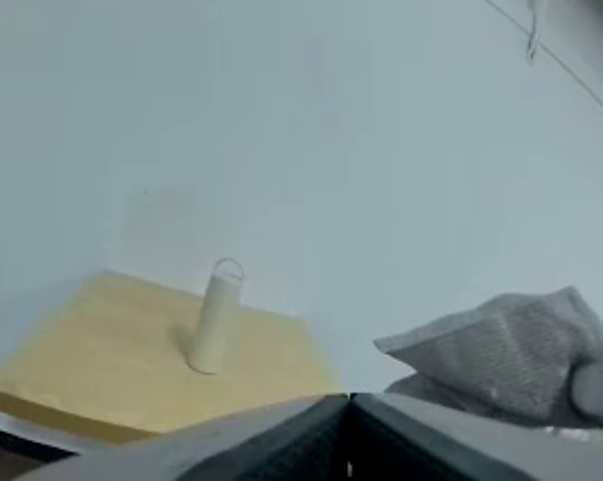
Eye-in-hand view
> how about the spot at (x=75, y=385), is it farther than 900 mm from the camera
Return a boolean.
false
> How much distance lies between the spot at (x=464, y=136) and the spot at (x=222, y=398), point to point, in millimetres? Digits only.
1128
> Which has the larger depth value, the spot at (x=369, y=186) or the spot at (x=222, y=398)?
spot at (x=369, y=186)
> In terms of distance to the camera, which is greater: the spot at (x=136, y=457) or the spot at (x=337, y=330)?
spot at (x=337, y=330)
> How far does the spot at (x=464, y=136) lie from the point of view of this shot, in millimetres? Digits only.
1116
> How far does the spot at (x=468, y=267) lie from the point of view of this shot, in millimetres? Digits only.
1201
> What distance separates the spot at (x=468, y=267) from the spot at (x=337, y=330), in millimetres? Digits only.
563
